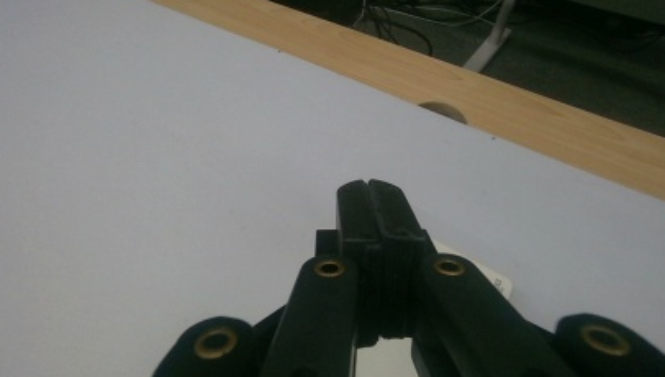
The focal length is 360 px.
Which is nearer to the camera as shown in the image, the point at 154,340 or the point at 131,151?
the point at 154,340

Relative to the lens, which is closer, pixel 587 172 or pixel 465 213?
pixel 465 213

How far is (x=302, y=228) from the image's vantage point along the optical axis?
0.221 m

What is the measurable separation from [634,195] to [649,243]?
38mm

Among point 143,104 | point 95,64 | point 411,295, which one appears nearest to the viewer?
point 411,295

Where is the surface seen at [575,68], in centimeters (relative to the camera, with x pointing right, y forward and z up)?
(100.8, 147.9, 50.0)

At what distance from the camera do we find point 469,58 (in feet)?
5.011

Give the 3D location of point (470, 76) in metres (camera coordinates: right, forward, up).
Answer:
(0.135, 0.349, 0.110)

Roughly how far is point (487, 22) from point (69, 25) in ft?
5.940

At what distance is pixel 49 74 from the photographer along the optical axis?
30.2 cm

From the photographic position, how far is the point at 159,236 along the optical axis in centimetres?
21.4

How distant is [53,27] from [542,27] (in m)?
1.926

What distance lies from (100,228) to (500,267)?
242 mm

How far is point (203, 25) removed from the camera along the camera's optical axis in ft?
1.163

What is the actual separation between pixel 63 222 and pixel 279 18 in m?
0.303

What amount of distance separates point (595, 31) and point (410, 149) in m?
1.943

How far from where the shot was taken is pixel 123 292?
0.632 ft

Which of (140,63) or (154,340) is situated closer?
(154,340)

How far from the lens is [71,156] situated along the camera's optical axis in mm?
249

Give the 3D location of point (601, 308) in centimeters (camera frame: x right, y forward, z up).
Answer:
(14.9, 19.8, -6.7)

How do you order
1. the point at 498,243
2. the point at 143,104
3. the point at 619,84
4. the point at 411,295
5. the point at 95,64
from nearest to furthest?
the point at 411,295
the point at 498,243
the point at 143,104
the point at 95,64
the point at 619,84

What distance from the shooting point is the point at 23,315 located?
7.22 inches

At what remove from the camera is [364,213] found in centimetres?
8.9
